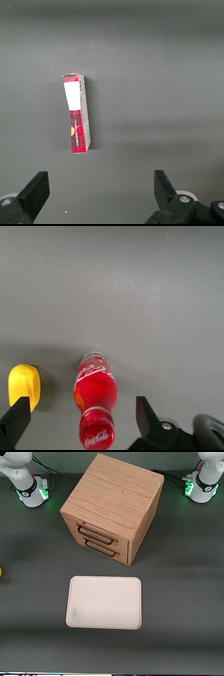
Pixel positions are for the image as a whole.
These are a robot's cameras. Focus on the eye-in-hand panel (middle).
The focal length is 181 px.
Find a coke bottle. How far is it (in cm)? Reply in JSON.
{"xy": [96, 399], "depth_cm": 15.9}
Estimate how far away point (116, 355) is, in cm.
30.8
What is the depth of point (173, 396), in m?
0.321
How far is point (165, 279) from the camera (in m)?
0.293
